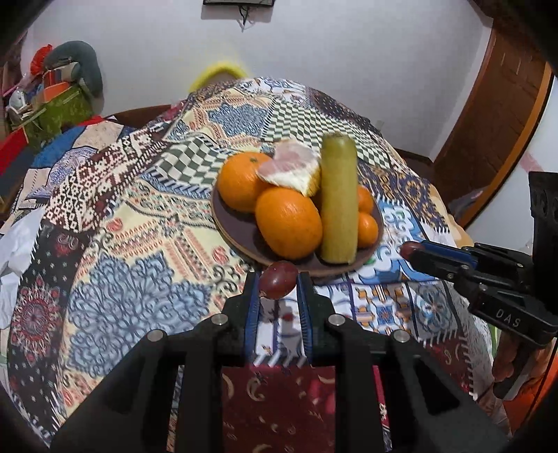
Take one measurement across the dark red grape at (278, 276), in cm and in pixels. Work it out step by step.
True size: about 2.3 cm
Edge pixels: (273, 299), (282, 261)
Size in the image = sqrt((282 - 273)^2 + (299 - 261)^2) = 39 px
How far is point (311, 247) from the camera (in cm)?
17.0
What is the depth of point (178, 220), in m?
0.193
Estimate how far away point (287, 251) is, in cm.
16.4
